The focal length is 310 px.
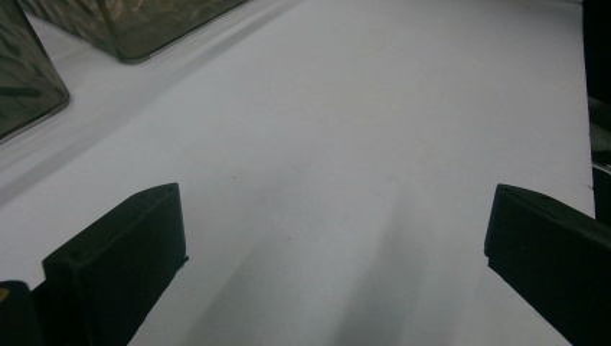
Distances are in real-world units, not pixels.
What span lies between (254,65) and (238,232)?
4.67 inches

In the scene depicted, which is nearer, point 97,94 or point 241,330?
point 241,330

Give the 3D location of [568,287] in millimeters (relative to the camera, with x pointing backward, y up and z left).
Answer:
(-66, -24, -56)

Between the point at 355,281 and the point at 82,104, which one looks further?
the point at 82,104

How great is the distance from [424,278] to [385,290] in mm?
18

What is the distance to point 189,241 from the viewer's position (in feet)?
0.42

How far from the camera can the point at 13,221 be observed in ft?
0.40

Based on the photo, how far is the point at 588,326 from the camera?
63 millimetres

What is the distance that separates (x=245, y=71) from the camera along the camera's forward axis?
19.8 centimetres

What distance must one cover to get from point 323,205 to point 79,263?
0.10 m

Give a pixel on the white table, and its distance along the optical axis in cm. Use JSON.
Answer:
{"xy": [375, 114], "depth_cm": 18.9}

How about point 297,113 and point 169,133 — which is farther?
point 297,113

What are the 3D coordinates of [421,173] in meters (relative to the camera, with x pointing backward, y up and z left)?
(-0.166, 0.000, -0.061)

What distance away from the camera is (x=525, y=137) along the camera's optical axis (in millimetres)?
194

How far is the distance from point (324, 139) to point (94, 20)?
14.4 cm

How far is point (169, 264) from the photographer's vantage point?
78 mm

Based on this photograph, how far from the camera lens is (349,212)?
5.73 inches

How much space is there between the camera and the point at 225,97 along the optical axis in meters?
0.18
